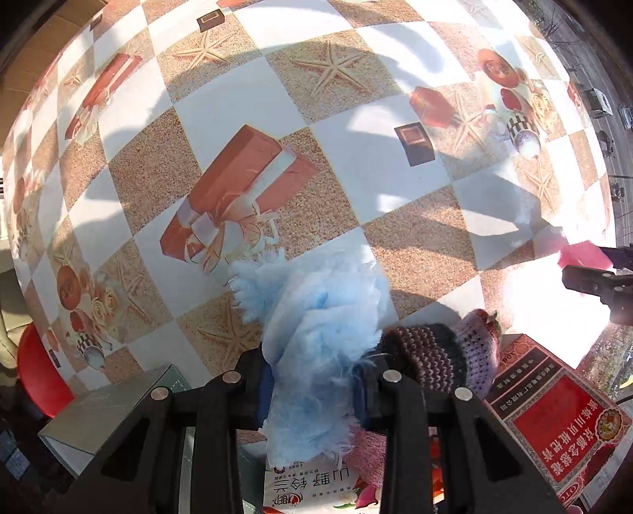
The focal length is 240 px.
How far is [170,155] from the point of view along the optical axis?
0.395ft

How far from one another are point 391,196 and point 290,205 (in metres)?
0.06

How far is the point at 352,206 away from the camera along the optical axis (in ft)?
0.42

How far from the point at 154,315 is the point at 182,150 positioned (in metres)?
0.11

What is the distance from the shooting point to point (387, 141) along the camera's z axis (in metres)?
0.12

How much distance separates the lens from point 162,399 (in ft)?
0.20

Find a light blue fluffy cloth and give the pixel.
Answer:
(317,312)

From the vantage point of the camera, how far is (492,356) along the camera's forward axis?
101mm

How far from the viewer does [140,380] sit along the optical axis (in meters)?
0.15

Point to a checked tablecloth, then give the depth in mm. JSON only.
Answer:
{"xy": [356, 158], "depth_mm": 122}

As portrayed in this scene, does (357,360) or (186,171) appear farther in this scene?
(186,171)

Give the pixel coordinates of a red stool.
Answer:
(36,376)

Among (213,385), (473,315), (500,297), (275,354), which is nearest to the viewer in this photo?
(213,385)

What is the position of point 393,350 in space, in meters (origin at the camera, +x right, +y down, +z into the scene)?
(0.046, 0.045, 0.125)

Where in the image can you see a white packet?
(309,486)

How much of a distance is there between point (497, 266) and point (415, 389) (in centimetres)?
12.4

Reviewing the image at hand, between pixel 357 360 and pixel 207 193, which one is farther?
pixel 207 193

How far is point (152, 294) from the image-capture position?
13.9 cm

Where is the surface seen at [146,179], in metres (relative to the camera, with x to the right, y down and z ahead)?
(-0.106, -0.059, 0.123)

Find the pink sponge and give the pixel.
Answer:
(582, 253)

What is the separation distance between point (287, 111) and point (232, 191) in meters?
0.06

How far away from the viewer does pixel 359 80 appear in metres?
0.11

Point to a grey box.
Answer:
[115, 407]
